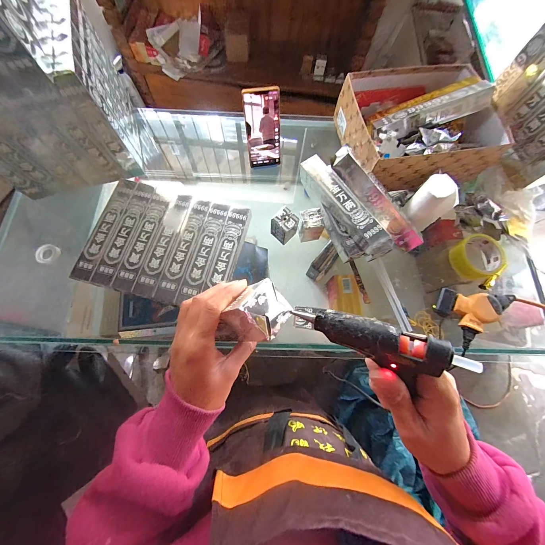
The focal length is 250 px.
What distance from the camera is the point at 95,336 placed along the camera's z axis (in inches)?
24.47

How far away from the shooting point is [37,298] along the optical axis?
137.1 centimetres

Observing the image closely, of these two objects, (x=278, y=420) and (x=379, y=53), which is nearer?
(x=278, y=420)

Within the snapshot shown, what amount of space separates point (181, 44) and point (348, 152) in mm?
1233

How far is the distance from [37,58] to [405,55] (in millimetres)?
1449

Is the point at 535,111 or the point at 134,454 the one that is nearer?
the point at 134,454

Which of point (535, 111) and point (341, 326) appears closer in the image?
point (341, 326)

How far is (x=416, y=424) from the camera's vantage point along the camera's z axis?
0.648 ft

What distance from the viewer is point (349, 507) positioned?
0.189 m

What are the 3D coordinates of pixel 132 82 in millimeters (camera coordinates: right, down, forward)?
(-757, -1029, 1330)

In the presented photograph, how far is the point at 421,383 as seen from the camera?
0.660ft

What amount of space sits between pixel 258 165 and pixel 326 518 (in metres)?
0.593

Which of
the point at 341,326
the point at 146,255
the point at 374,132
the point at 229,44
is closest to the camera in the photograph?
the point at 341,326

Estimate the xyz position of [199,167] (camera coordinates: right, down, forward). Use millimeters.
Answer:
(-743, -1061, 2486)

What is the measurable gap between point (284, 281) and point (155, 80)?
1.311 metres

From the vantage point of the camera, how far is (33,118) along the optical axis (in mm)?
402

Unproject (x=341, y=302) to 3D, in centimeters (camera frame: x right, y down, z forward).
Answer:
(18.2, 7.8, 64.6)

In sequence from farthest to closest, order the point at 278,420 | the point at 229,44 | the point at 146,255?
1. the point at 229,44
2. the point at 146,255
3. the point at 278,420

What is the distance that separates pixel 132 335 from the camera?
59.4 centimetres

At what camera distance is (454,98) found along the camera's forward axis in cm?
50.5

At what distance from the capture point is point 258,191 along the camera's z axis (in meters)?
0.824

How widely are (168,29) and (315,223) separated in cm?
138.0

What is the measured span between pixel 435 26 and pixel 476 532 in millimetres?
1570
